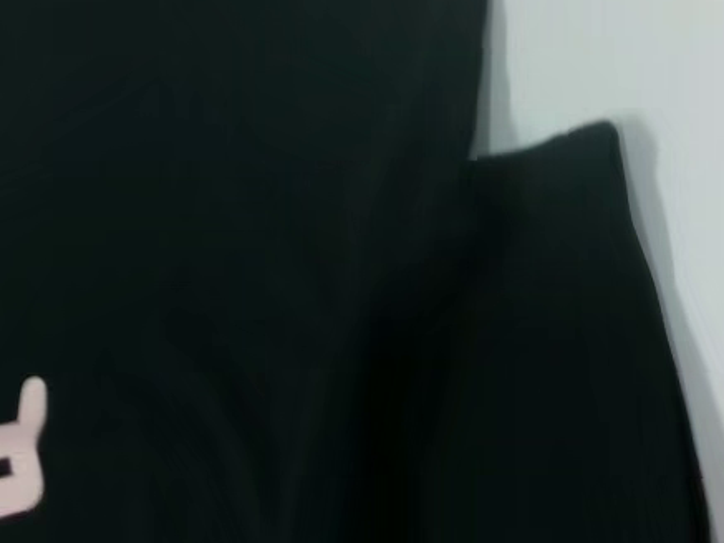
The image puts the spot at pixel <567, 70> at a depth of 27.9 cm.
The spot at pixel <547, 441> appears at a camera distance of 25.3 cm.
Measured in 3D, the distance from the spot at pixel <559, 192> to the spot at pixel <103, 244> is 17.7 cm.
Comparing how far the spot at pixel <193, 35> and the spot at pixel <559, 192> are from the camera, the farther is the spot at pixel <193, 35>.
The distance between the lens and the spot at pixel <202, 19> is 37.1 cm.
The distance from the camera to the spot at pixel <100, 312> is 35.8 cm.
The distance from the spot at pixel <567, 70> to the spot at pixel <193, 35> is 15.4 cm.
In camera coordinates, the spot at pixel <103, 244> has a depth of 36.7 cm.
